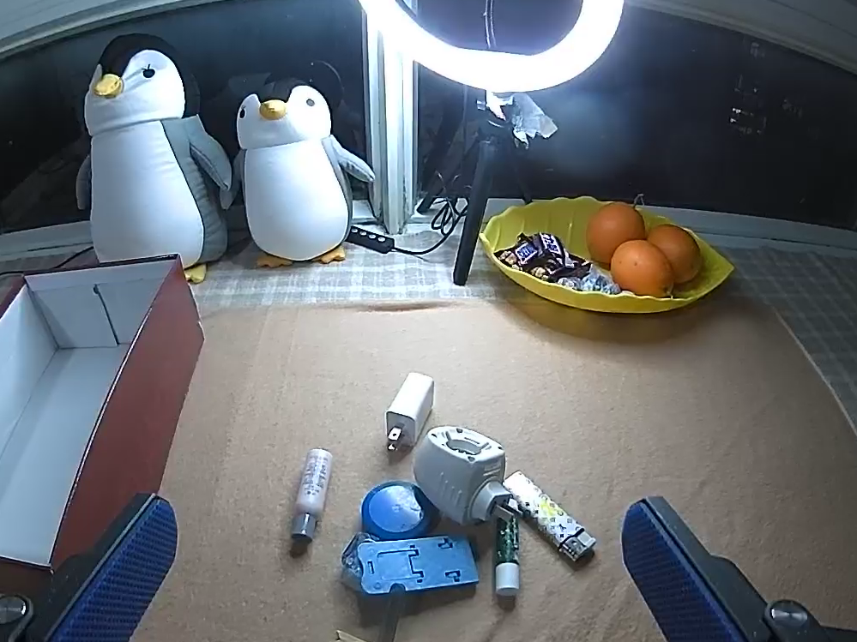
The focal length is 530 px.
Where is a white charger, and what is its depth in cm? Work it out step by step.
Position in the image: (407, 414)
Edges: (388, 451), (426, 376)
Span in pixels = √((426 - 388)² + (451 - 376)²) = 84 px
True span ≈ 6.7 cm
Depth = focal length × true span / span in pixels = 530 × 6.7 / 84 = 42.3 cm
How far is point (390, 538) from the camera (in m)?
0.345
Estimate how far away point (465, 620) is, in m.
0.309
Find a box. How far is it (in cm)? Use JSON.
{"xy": [54, 422], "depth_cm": 43.1}
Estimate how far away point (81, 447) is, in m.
0.411
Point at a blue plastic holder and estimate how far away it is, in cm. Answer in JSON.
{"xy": [431, 561], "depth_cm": 32.8}
